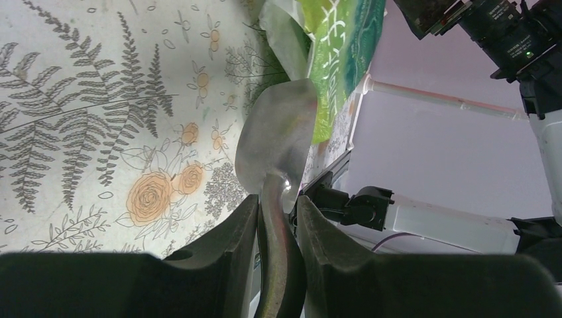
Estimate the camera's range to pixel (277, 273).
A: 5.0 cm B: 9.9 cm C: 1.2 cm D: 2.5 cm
B: 9.9 cm
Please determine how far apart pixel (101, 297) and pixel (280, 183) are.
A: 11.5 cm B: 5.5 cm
A: 11.5 cm
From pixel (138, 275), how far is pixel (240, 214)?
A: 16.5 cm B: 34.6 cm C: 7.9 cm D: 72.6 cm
C: 7.9 cm
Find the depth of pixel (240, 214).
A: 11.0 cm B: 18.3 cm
A: 11.0 cm
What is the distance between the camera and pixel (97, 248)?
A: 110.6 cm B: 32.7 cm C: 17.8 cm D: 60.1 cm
C: 17.8 cm
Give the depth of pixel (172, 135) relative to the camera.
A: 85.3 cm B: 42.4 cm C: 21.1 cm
C: 21.1 cm
